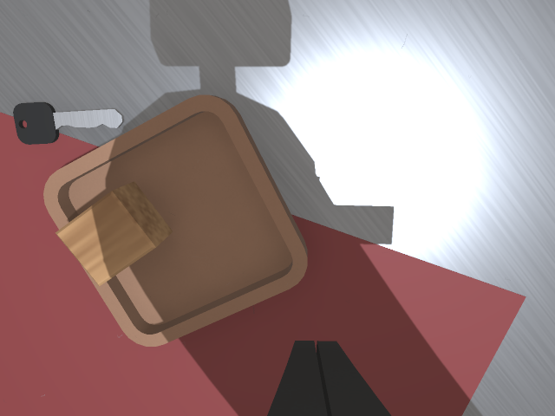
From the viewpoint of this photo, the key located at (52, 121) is 194 millimetres away.
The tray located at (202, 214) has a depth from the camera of 199 millimetres.
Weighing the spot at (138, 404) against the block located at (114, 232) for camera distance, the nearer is the block located at (114, 232).
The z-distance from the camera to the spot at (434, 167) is 191 millimetres.
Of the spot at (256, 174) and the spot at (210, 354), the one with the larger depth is the spot at (210, 354).
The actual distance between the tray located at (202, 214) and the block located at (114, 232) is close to 41 millimetres.
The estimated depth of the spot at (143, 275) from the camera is 209 millimetres.
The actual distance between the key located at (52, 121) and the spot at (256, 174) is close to 99 millimetres.
